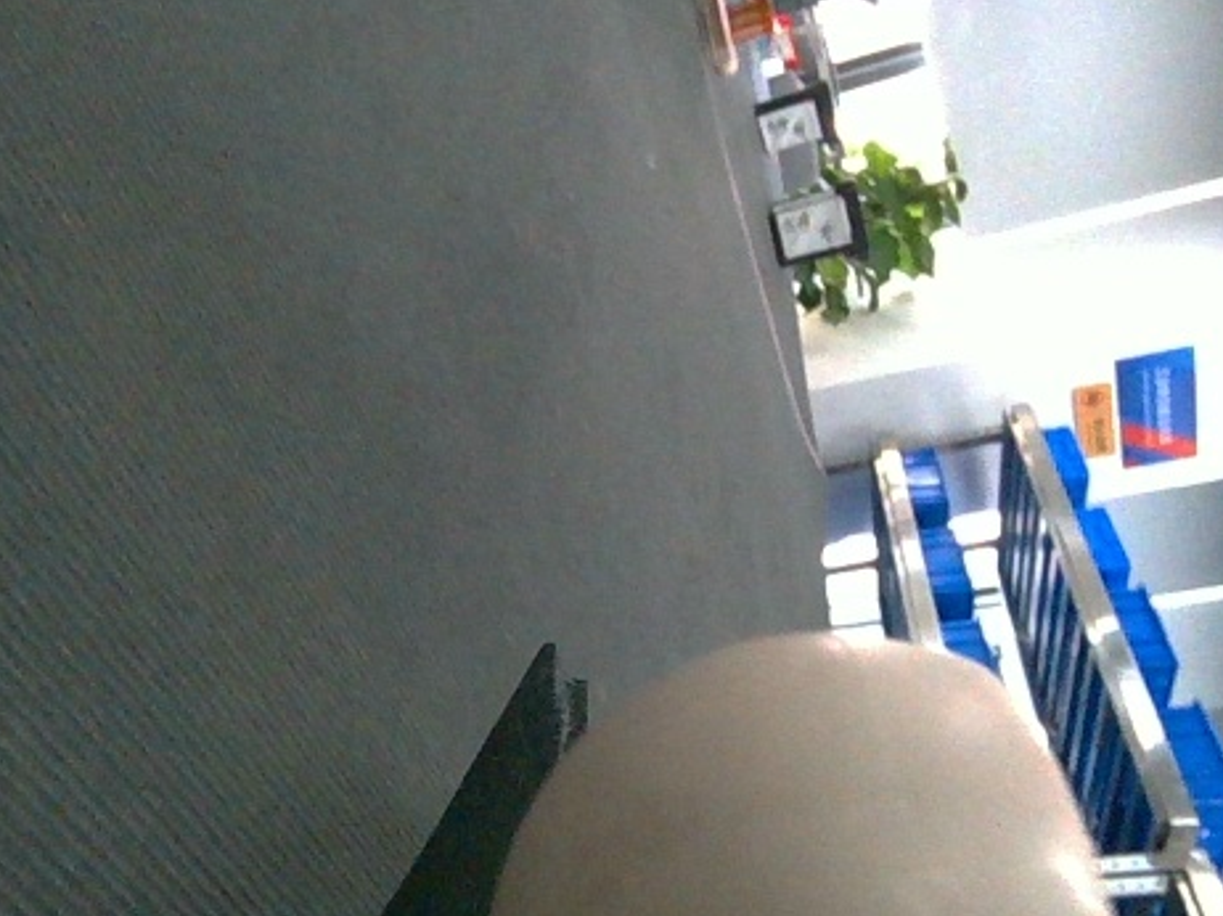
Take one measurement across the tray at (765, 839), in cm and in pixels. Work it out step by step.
Physical span ≈ 4.1 cm
Endpoints: (517, 839), (1089, 839)
Span in pixels = 1089 − 517 = 572 px
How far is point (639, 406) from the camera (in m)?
0.515
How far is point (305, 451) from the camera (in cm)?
21.2
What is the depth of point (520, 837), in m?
0.083
